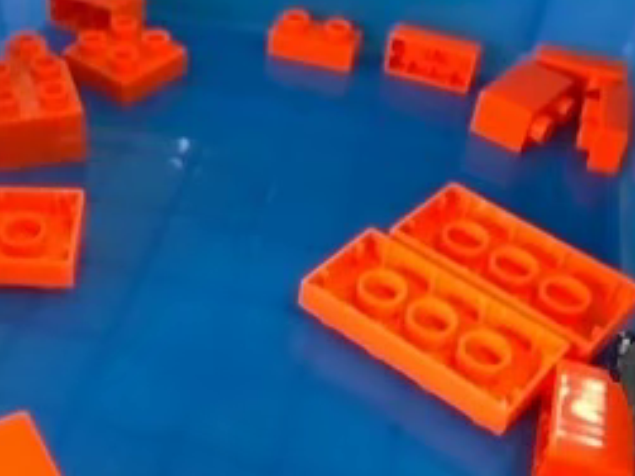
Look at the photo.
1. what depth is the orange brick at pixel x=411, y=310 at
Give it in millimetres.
234 millimetres
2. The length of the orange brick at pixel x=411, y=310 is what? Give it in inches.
2 inches
